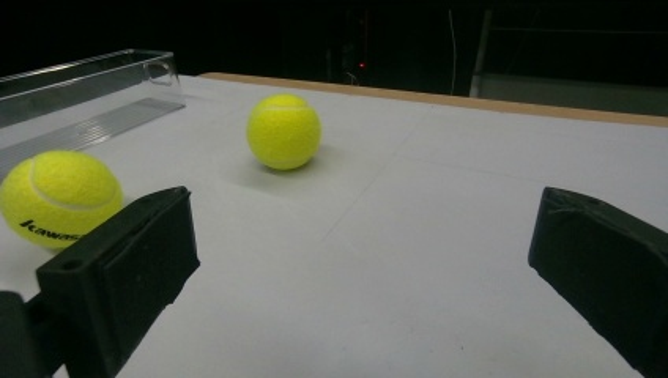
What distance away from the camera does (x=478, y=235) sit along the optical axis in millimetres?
230

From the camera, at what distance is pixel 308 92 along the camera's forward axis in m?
0.510

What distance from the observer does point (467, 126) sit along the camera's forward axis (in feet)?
1.239

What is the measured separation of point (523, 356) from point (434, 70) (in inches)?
62.73

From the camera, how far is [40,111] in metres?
0.339

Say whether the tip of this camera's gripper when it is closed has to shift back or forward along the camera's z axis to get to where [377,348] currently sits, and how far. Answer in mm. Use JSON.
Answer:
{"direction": "forward", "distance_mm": 54}

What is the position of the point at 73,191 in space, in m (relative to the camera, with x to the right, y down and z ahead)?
(-0.162, 0.002, 0.212)

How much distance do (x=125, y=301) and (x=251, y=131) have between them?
239 mm

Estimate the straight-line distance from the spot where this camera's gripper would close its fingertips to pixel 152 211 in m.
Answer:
0.062

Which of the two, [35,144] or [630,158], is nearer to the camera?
[630,158]

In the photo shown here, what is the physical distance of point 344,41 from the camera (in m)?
1.860

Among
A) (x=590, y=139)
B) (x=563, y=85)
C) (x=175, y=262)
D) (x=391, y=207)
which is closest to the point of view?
(x=175, y=262)

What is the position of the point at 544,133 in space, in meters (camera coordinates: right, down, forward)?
(0.221, -0.058, 0.357)

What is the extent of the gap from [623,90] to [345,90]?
1.330 m

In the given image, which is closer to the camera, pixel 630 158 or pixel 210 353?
pixel 210 353

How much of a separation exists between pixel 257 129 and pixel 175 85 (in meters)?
0.252

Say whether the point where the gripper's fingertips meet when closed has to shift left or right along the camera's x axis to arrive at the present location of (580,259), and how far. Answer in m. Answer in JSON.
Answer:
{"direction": "right", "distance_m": 0.046}

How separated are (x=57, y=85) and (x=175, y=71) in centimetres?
14.2

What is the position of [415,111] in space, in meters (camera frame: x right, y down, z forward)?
(0.101, -0.096, 0.423)

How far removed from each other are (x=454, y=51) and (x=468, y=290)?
1.514 meters

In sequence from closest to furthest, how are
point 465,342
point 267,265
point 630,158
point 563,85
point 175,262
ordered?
point 175,262 < point 465,342 < point 267,265 < point 630,158 < point 563,85

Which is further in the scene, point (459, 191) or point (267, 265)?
point (459, 191)

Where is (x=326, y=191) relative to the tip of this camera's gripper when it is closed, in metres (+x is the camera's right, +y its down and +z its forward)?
(-0.014, -0.004, 0.171)

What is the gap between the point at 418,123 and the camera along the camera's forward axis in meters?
0.392

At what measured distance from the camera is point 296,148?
28.6cm

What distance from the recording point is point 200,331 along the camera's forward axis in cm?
17.9

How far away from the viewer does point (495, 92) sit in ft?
4.945
